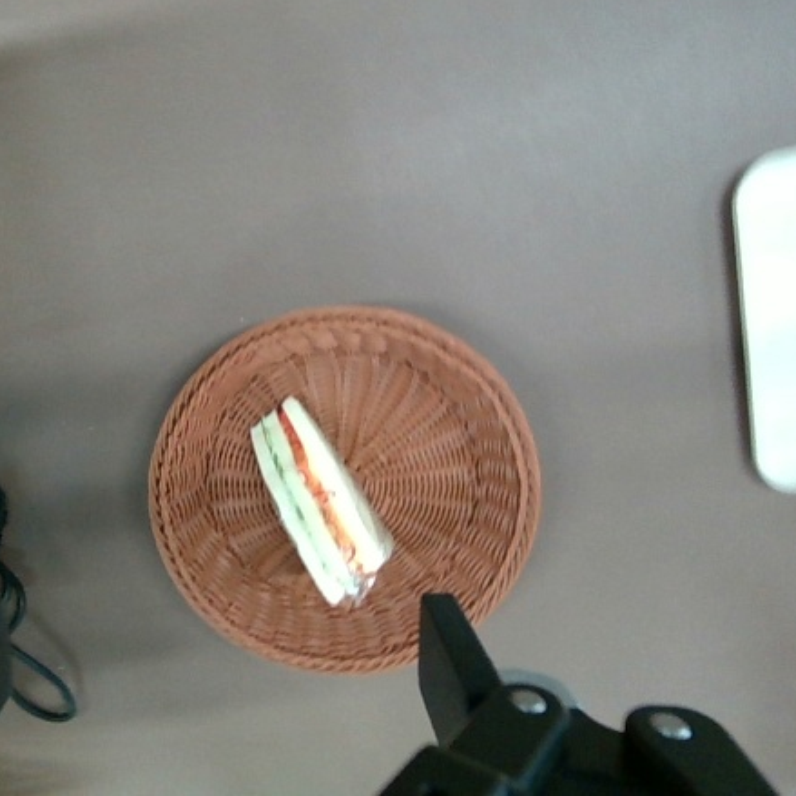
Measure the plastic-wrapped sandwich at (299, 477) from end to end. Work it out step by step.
True size ≈ 14.7 cm
Opposite edges: (262, 419), (370, 587)
Apparent size = √((370 − 262)² + (587 − 419)²) = 200 px
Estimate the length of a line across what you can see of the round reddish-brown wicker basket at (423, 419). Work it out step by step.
True size ≈ 29.5 cm
Opposite edges: (177, 586), (509, 388)
Apparent size = √((509 − 177)² + (586 − 388)²) = 387 px
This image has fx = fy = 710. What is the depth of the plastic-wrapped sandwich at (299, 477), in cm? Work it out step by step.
Distance from the camera = focal length × true size ÷ apparent size = 710 × 14.7 ÷ 200 = 52.2 cm
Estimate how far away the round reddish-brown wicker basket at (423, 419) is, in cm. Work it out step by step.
Distance from the camera = focal length × true size ÷ apparent size = 710 × 29.5 ÷ 387 = 54.1 cm
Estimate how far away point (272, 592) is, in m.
0.584
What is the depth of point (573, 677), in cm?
61.3
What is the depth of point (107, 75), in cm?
52.4
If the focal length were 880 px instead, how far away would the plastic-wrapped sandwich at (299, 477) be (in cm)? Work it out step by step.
Distance from the camera = focal length × true size ÷ apparent size = 880 × 14.7 ÷ 200 = 64.7 cm
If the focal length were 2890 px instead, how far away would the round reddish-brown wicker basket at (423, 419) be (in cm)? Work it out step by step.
Distance from the camera = focal length × true size ÷ apparent size = 2890 × 29.5 ÷ 387 = 220.3 cm
